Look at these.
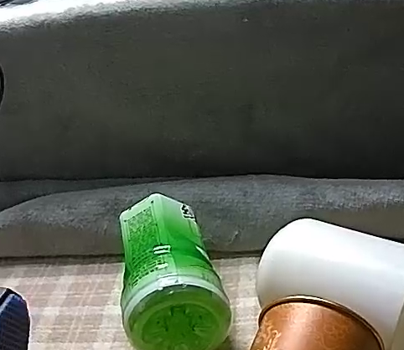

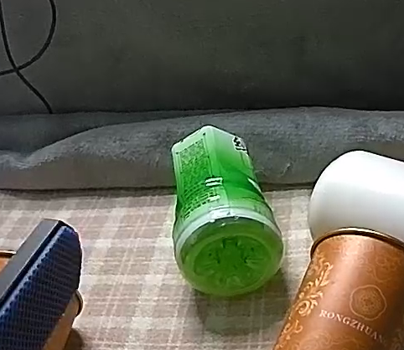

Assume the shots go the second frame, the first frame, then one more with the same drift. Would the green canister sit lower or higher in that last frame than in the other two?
lower

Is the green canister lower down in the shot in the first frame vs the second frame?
yes

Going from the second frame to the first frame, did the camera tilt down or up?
up

